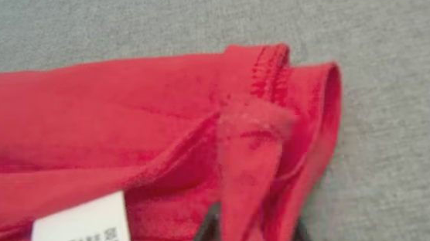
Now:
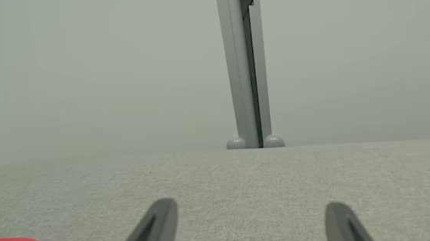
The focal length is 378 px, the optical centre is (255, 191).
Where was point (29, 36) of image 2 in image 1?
out of view
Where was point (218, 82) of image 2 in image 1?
out of view
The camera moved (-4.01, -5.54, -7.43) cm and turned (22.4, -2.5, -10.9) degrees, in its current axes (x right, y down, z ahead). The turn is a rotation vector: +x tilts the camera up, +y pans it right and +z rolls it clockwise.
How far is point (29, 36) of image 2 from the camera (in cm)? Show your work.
Match in image 1: out of view, so can't triangulate
Depth: about 65.6 cm
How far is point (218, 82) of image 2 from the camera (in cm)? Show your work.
Match in image 1: out of view, so can't triangulate
Depth: about 66.0 cm
